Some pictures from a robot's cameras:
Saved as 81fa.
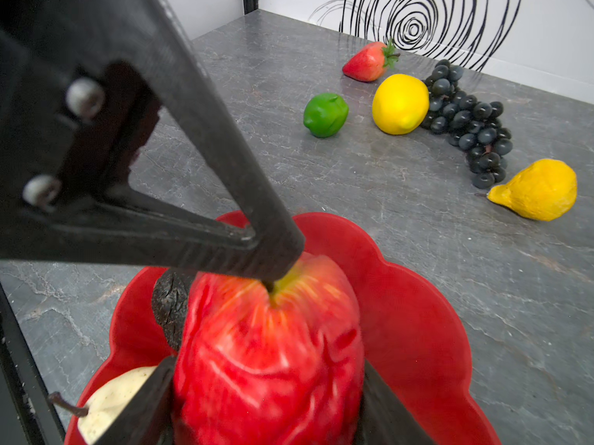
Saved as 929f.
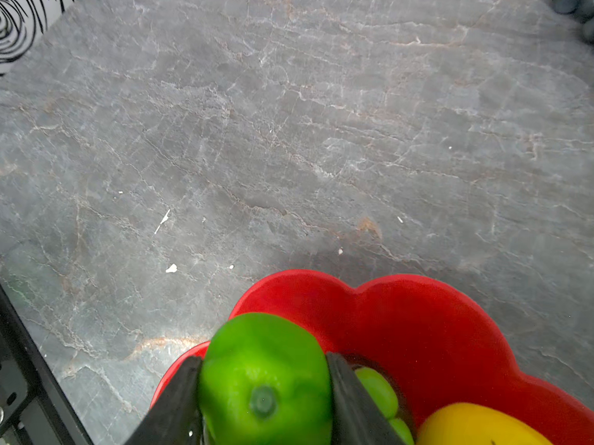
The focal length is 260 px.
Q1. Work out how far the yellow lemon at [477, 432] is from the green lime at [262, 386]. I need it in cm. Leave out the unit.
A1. 11.7

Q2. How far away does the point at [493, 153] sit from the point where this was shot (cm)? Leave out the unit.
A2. 23.3

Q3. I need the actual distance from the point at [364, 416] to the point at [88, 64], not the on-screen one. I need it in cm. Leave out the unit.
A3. 42.1

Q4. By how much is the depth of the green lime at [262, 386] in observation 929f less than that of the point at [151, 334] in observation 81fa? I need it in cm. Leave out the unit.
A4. 11.6

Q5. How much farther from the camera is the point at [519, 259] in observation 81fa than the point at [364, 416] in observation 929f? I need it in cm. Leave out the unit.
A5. 22.0

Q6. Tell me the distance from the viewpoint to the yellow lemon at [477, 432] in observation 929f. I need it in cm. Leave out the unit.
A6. 13.1

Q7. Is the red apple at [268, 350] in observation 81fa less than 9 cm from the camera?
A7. yes

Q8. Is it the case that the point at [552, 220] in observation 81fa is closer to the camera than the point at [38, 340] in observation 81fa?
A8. no

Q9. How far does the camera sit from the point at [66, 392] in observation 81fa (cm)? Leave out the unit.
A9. 18.6

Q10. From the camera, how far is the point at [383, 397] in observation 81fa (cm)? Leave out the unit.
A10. 7.5

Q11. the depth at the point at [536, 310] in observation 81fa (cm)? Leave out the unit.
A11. 25.9

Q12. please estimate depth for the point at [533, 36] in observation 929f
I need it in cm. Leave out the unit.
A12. 25.5

